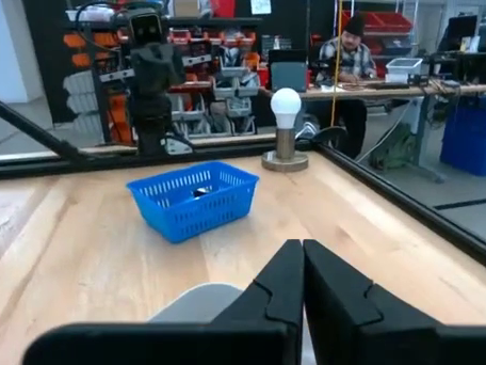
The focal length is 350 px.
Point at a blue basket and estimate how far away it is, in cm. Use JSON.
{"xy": [178, 213], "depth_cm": 41.6}
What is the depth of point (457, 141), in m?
2.964
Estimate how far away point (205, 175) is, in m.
0.549
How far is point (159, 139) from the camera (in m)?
0.709
